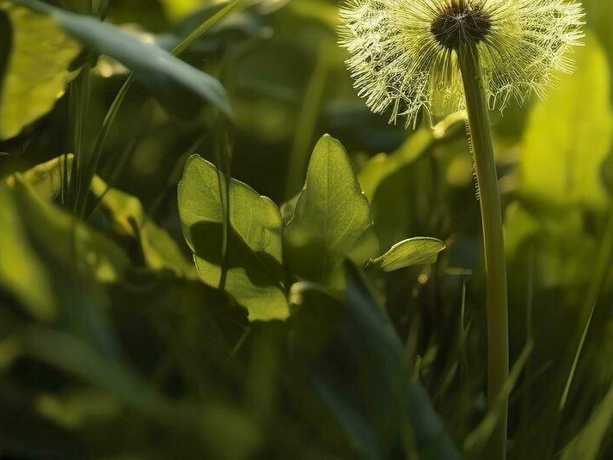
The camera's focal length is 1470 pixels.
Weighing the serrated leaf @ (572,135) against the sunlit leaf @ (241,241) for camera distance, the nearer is the sunlit leaf.
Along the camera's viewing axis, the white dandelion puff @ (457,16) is 0.26 meters out.
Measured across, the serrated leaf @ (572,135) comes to 0.02 meters.
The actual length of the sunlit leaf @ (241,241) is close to 0.03 meters.
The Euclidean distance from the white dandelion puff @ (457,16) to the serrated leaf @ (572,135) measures 0.07 meters.
